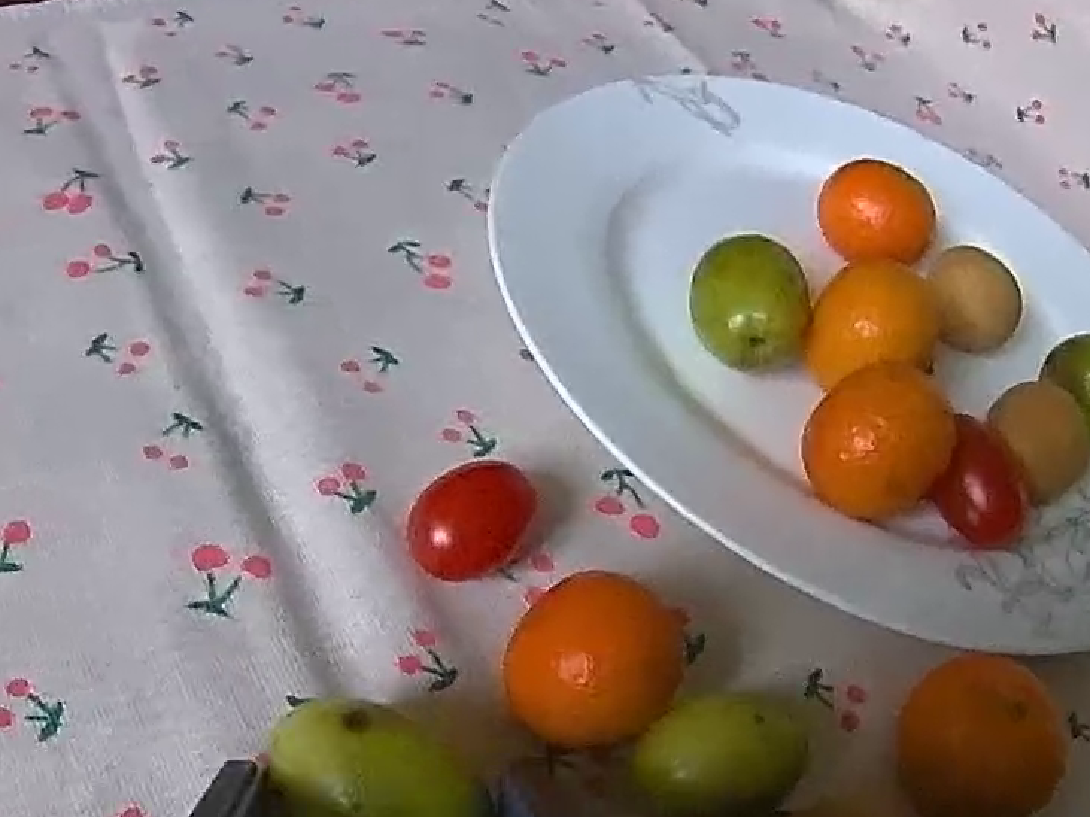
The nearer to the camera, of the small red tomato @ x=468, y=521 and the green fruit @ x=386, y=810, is the green fruit.
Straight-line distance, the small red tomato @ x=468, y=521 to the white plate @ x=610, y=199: 12 cm.
